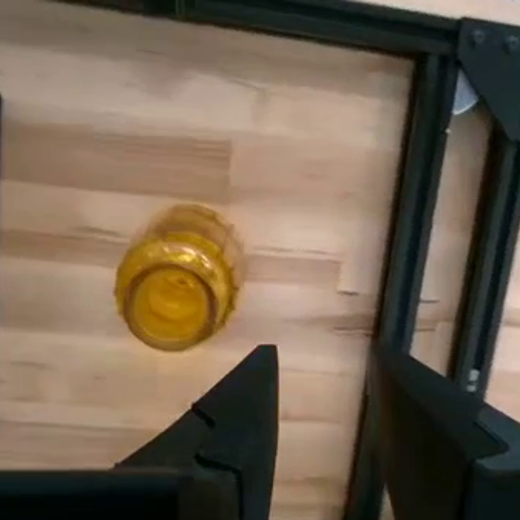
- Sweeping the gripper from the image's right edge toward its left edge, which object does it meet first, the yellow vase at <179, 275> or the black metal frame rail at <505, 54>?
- The black metal frame rail
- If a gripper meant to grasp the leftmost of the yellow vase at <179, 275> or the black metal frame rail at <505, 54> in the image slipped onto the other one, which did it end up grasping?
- The black metal frame rail
